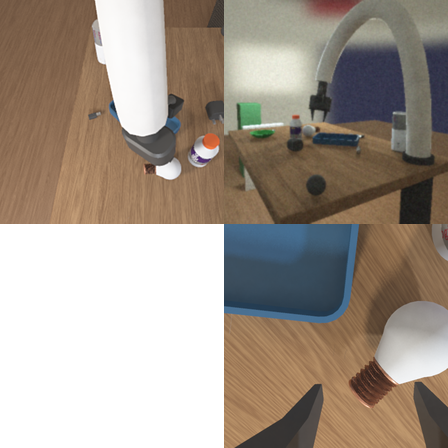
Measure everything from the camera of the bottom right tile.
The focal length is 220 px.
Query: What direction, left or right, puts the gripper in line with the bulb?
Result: Right
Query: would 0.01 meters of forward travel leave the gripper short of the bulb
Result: Yes
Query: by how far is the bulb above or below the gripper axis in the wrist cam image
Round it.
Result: 0.01 meters up
